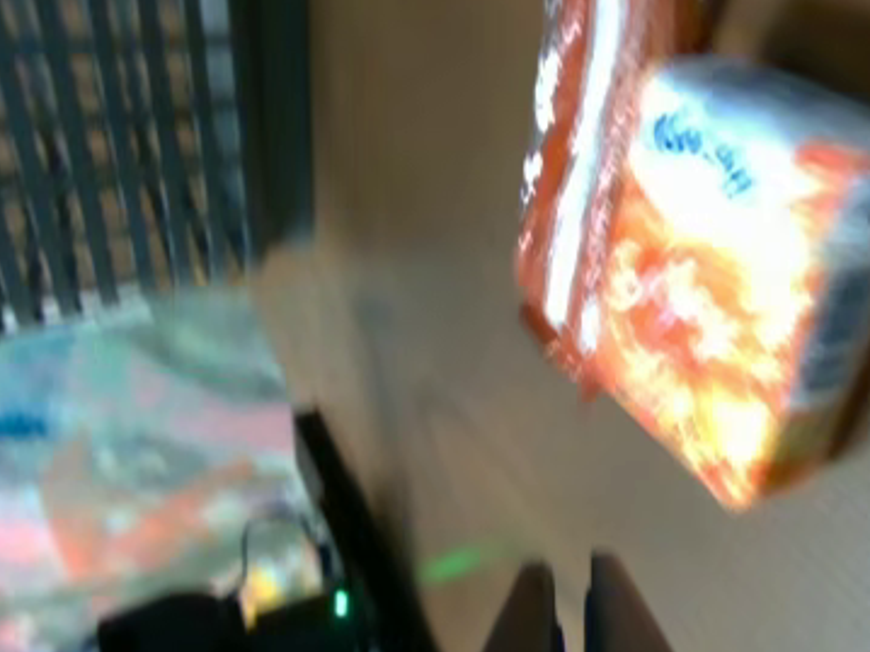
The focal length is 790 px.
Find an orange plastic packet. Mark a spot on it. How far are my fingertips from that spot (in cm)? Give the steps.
Where the fingertips would meet: at (548, 620), depth ~ 9.5 cm
Orange plastic packet: at (776, 199), depth ~ 12.4 cm
Ahead = object depth - fingertip depth = 12.4 - 9.5 = 2.9 cm
Right of the fingertips ~ 3.6 cm
Down from the fingertips ~ -5.6 cm
Straight-line distance = sqrt(ahead**2 + right**2 + down**2) = sqrt(2.9**2 + 3.6**2 + (-5.6)**2) = 7.3 cm
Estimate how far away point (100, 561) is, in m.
1.06
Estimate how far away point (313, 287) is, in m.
0.58
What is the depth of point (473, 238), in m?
0.30
